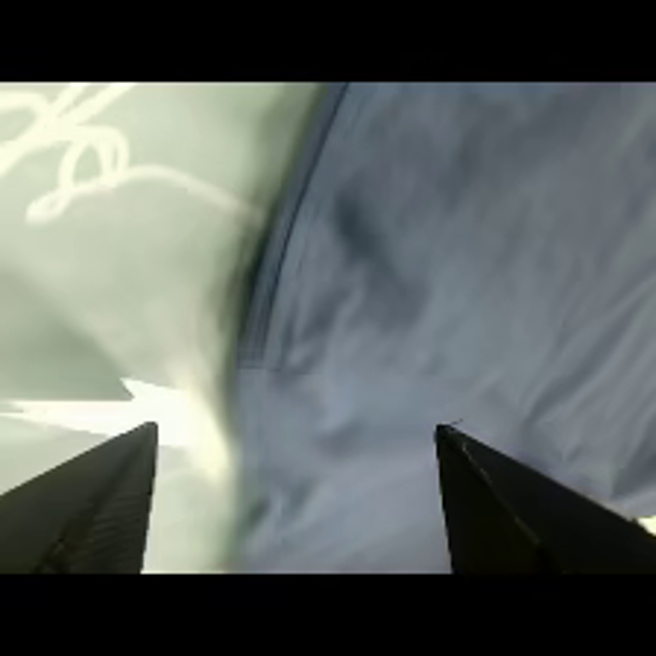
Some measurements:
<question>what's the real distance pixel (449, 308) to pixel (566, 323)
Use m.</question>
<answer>0.079 meters</answer>
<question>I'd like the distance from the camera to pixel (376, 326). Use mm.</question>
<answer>221 millimeters</answer>
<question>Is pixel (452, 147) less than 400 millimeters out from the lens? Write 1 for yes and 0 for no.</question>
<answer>1</answer>
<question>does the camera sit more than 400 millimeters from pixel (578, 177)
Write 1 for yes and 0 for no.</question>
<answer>0</answer>
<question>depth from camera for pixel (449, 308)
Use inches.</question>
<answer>9.3 inches</answer>
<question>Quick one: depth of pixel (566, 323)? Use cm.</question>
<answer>28.9 centimeters</answer>
